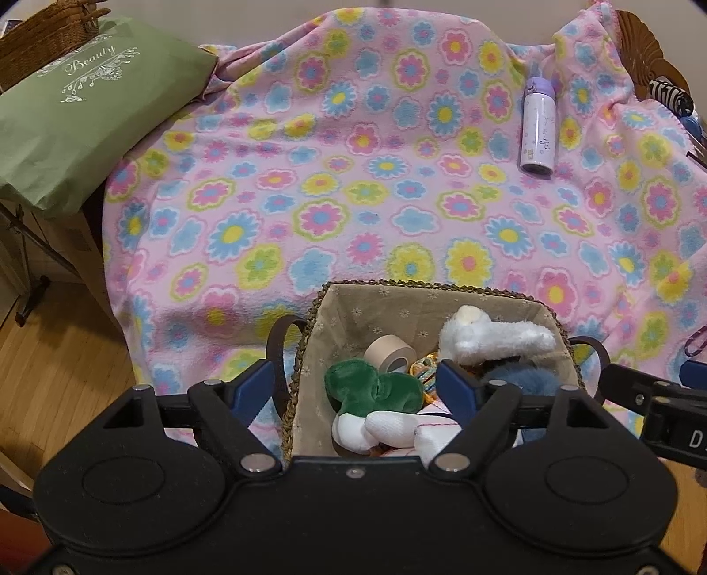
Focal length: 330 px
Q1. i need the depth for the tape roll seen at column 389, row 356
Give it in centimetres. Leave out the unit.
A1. 29.6

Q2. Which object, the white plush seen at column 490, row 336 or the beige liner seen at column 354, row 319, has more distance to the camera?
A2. beige liner

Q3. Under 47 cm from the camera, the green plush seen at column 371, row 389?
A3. Yes

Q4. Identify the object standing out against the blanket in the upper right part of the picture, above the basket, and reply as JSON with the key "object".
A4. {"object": "spray can with a purple cap"}

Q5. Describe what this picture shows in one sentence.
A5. A black robot gripper with blue pads is positioned over a fabric-lined basket of soft items and a roll of tape, on a pink blanket patterned with colourful flowers.

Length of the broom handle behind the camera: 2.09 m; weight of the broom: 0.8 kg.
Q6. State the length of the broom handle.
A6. 2.09 m

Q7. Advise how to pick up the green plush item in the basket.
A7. Pinch it gently from above

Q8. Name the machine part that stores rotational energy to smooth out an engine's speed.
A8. A flywheel

